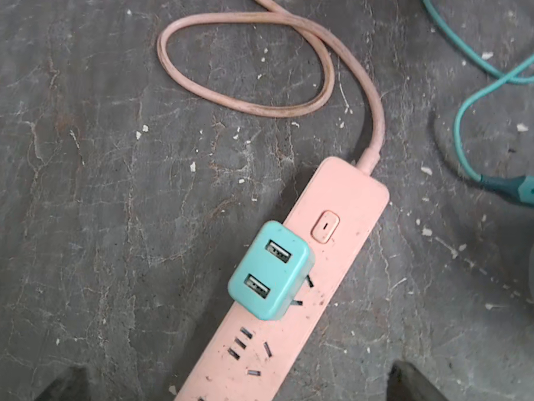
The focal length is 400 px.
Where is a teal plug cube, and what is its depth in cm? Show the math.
Location: (274, 267)
Opposite edges: (248, 309), (296, 234)
Span in pixels = sqrt((296 - 248)^2 + (309 - 234)^2) = 89 px
Actual span: about 3.9 cm
Distance from the camera = focal length * actual span / span in pixels = 400 * 3.9 / 89 = 17.5 cm
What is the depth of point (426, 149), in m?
0.255
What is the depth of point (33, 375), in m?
0.274
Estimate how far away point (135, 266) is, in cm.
27.9
